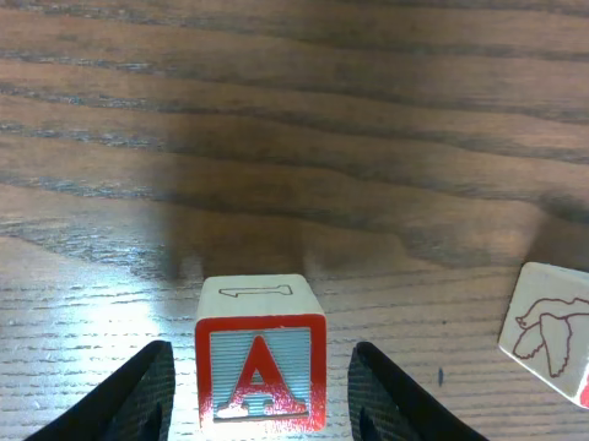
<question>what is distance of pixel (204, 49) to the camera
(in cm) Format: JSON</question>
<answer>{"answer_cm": 10.6}</answer>
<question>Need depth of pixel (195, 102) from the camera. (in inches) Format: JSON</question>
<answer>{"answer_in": 4.3}</answer>
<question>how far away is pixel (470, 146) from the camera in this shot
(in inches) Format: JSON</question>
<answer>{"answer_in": 4.8}</answer>
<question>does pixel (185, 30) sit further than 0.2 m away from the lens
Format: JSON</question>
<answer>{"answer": false}</answer>
